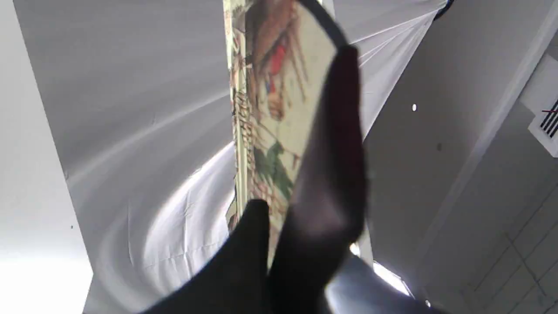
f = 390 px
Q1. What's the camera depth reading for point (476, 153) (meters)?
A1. 3.46

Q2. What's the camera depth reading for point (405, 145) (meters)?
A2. 3.87

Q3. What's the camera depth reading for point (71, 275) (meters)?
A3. 0.70

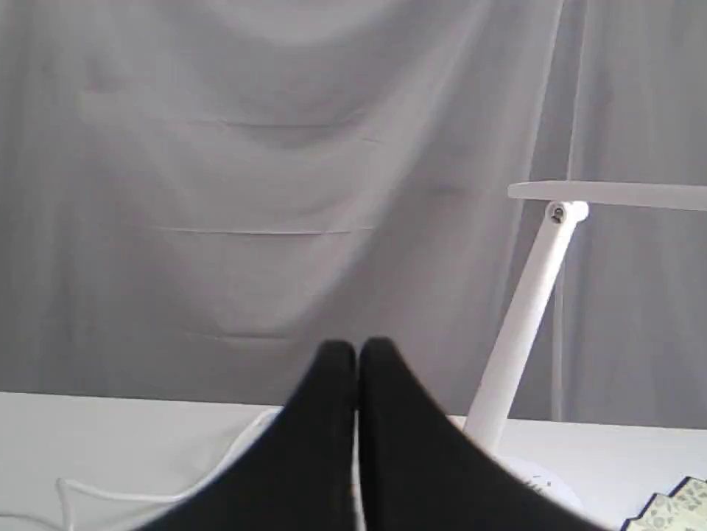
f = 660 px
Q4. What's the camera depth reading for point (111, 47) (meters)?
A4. 1.43

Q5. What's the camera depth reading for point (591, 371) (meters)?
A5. 1.64

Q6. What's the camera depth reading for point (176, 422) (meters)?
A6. 0.77

